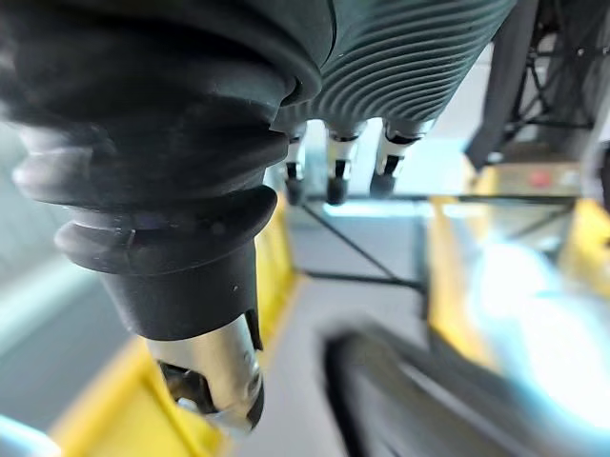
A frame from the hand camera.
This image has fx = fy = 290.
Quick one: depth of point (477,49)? Close to 8.3 cm.
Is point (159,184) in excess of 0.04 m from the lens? yes
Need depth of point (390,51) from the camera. I'd say 8.0 cm.
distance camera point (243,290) Its depth is about 10.0 cm.
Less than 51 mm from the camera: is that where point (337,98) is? no
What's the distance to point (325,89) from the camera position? Approximately 9.9 cm.
